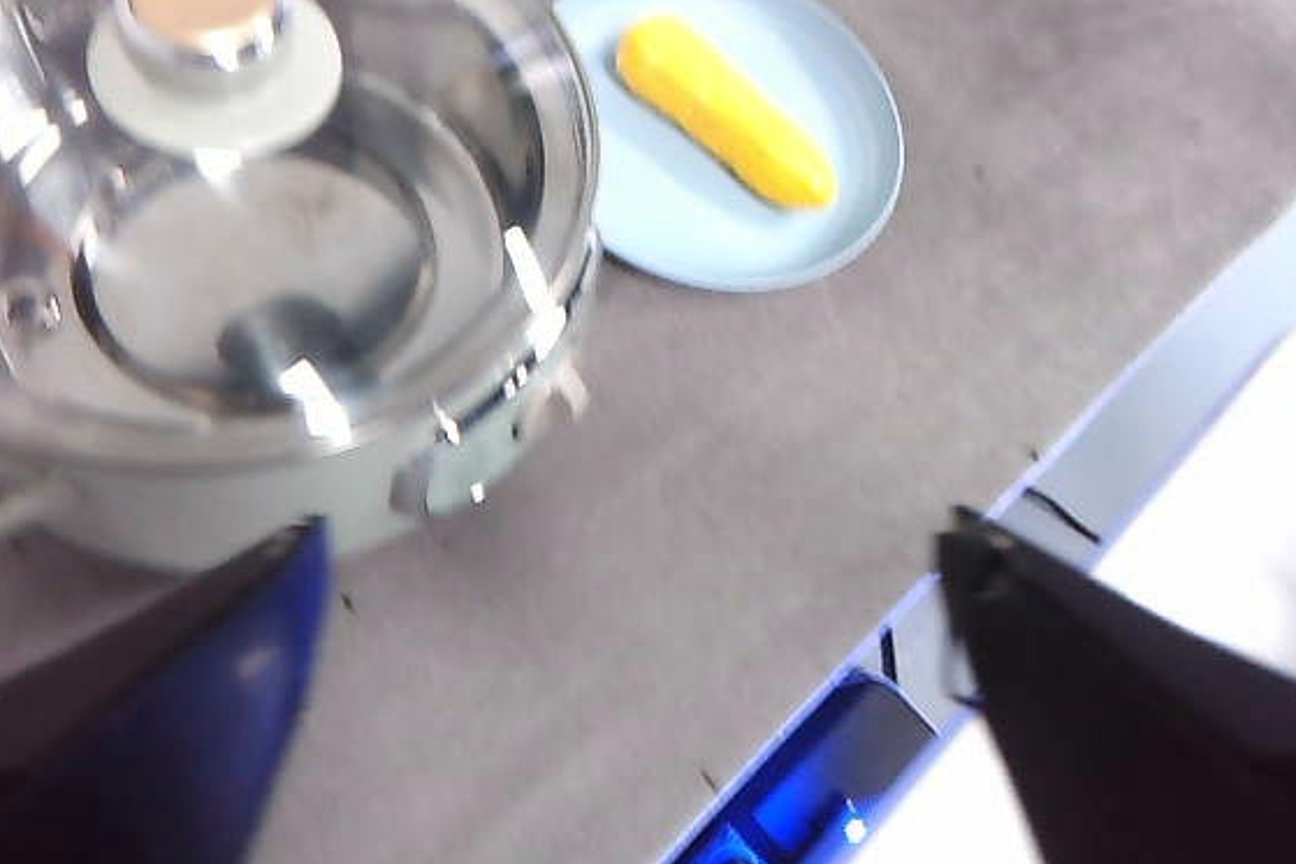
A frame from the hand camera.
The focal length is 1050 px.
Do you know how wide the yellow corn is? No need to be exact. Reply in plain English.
Width-wise, the yellow corn comes in at 4 centimetres.
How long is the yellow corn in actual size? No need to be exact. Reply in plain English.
The physical length of the yellow corn comes to roughly 13 centimetres.
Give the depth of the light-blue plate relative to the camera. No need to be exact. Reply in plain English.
The distance between the lens and the light-blue plate is 54 centimetres.
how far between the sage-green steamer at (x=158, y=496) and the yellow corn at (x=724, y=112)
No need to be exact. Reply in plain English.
The sage-green steamer and the yellow corn sit about 32 centimetres from each other.
